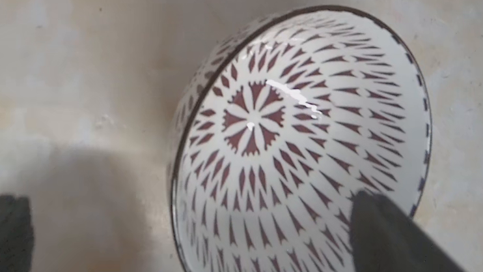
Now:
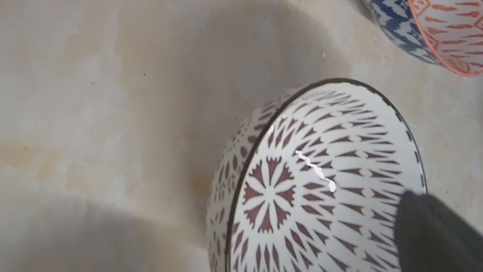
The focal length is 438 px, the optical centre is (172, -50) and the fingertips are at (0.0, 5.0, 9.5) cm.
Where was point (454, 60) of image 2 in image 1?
out of view
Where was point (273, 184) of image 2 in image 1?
[258, 107]
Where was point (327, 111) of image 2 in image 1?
[314, 33]
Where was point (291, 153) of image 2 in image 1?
[278, 75]
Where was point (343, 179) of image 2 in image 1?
[338, 98]
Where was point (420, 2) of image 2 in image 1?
out of view
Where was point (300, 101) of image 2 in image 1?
[274, 29]
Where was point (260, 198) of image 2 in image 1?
[242, 123]
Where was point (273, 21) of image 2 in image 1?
out of view
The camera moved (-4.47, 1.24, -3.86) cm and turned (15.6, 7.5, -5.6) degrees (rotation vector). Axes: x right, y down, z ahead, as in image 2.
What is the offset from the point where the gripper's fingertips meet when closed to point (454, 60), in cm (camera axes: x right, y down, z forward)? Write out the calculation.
Match in image 1: out of view, so can't triangulate
Estimated depth ~ 25.8 cm
Right of the camera ~ 16.6 cm
Down from the camera ~ 6.0 cm
Offset = (right, down, depth) - fingertips = (16.6, 6.0, 25.8) - (0.0, 5.0, 9.5) = (16.6, 1.0, 16.3) cm
Would closing now pinch that exact spot? no
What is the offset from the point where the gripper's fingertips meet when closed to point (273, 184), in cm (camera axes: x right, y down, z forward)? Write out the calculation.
Match in image 1: (258, 107)
Lens distortion: small
Corrected for the turn = (258, 107) rotated by (-15.6, -7.5, 5.6) degrees = (184, 263)
Parallax in x = 184 - 273 = -89 px
Pixels from centre = 184 - 172 = 12 px
Depth = (focal length * move right - pixels from centre * move ahead) / parallax = (438 * (-4.47) - 12 * (-3.86)) / (-89) = (-1957.86 - (-46.32)) / (-89) = -1911.54 / (-89) = 21.5 cm
Right of the camera ~ 5.0 cm
Down from the camera ~ 10.7 cm
Offset = (right, down, depth) - fingertips = (5.0, 10.7, 21.5) - (0.0, 5.0, 9.5) = (5.0, 5.7, 12.0) cm
Would closing now pinch that exact spot? no
